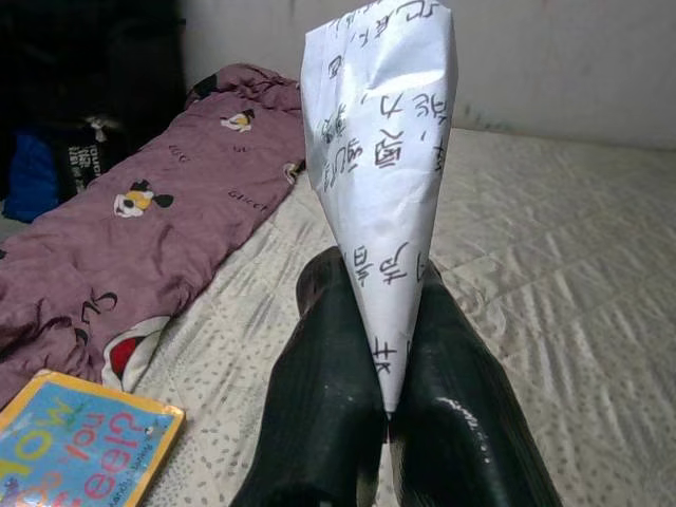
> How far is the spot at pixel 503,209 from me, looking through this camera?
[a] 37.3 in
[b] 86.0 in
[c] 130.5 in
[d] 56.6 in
a
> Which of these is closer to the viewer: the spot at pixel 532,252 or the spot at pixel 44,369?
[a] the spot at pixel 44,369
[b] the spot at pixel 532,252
a
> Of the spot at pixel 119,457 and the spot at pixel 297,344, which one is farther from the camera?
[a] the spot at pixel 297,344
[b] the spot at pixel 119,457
b
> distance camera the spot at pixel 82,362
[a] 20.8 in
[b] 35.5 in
a
